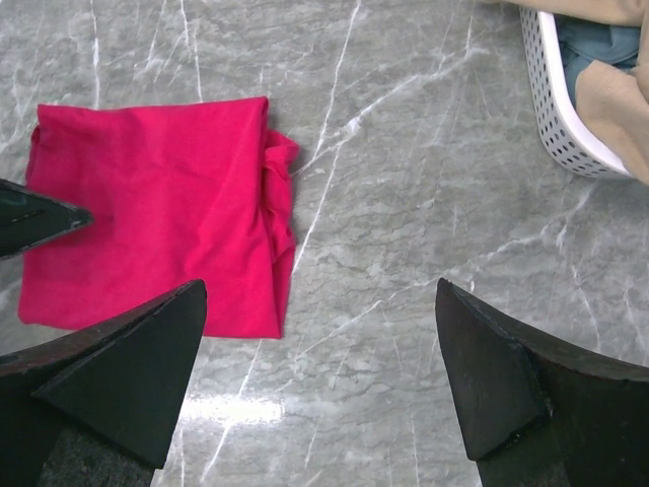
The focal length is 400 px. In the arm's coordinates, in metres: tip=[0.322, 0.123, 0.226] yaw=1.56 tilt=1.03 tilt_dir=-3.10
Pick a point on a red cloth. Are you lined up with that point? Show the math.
Red cloth: pixel (184, 187)
Where the gripper would land if lowered straight down: (350, 299)
Gap right in the picture ≈ -0.147 m
Gap up in the picture ≈ 0.098 m
Picture right, in the arm's axes = (cos(yaw), sin(yaw)) = (cos(1.56), sin(1.56)) = (0.011, 1.000)
Picture up, in the arm's axes = (-sin(yaw), cos(yaw)) = (-1.000, 0.011)
Move = gap right × picture right + gap up × picture up = -0.147 × (0.011, 1.000) + 0.098 × (-1.000, 0.011) = (-0.100, -0.146) m
Goal = tip + move = (0.322, 0.123) + (-0.100, -0.146) = (0.222, -0.023) m
Length of the move = √((-0.100)² + (-0.146)²) = 0.177 m
Lined up (within 0.02 m)? 0.177 ≥ 0.02, so no
